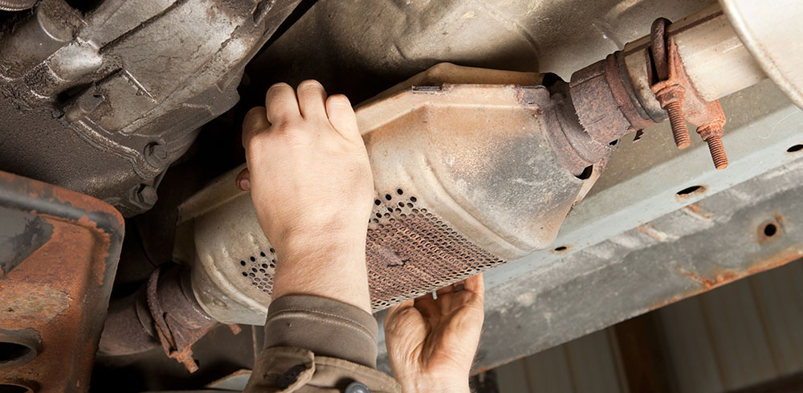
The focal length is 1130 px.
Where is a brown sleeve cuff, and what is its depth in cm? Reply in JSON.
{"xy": [322, 328], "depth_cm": 84.4}
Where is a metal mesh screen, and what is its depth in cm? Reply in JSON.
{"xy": [397, 253], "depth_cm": 101.2}
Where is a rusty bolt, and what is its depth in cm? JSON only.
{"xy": [674, 112], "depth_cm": 85.1}
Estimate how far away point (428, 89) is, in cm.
93.7
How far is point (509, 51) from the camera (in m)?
0.990
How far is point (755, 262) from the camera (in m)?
1.320
